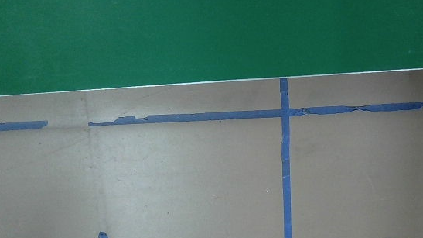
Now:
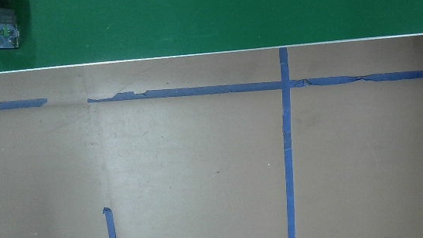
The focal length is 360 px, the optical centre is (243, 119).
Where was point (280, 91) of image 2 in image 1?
[280, 118]
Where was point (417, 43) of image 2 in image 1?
[413, 76]
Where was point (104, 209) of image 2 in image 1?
[100, 234]
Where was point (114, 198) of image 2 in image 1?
[111, 222]
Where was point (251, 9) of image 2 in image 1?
[255, 41]
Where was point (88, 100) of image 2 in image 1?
[89, 123]
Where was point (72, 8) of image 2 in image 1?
[80, 35]
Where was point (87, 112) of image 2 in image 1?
[87, 135]
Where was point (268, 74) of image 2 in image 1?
[269, 102]
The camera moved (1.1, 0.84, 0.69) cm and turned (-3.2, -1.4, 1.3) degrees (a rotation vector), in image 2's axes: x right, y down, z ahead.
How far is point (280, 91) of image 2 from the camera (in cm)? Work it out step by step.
Match in image 1: (280, 118)
Lens distortion: small
With the camera's turn undone = (280, 118) rotated by (3.2, 1.4, -1.3) degrees = (289, 97)
Disparity in x = 289 - 280 = 9 px, too small to triangulate
Depth ≈ 44.9 cm
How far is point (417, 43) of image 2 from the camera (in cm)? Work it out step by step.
Match in image 1: (413, 76)
Lens distortion: small
With the camera's turn undone = (413, 76) rotated by (3.2, 1.4, -1.3) degrees = (424, 51)
Disparity in y = 51 - 43 = 8 px, too small to triangulate
Depth ≈ 43.6 cm
